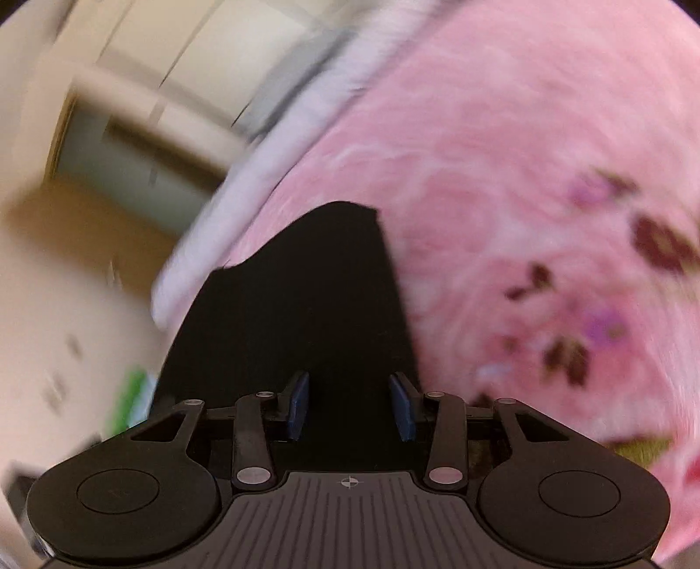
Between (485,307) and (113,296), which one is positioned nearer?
(485,307)

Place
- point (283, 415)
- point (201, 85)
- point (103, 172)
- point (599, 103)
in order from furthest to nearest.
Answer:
point (103, 172)
point (201, 85)
point (599, 103)
point (283, 415)

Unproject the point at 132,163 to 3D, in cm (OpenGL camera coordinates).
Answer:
(-232.3, 147.3, -262.4)

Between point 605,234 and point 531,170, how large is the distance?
0.091 meters

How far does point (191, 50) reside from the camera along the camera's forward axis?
4.676 feet

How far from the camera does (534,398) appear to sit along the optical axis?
0.150m

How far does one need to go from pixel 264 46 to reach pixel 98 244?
5.649 feet

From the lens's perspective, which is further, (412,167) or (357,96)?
(357,96)

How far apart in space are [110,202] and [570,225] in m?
2.878

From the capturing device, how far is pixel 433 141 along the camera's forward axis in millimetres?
352

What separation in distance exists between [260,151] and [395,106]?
41.4 cm

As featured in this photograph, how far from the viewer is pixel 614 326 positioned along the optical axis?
0.418 feet

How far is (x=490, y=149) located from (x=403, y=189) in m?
0.119

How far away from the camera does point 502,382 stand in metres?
0.169

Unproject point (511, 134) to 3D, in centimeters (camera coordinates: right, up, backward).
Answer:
(14.7, 15.6, -24.7)

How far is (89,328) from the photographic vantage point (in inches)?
63.75

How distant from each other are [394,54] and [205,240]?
2.423ft

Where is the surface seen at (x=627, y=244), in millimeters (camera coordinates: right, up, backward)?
(155, 33, -133)

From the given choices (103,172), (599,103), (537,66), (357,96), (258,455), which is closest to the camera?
(258,455)

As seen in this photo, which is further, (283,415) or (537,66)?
(537,66)

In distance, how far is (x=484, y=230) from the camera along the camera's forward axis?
23.0 centimetres

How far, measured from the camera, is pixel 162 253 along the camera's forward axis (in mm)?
2127

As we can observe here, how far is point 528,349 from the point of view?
0.165 meters
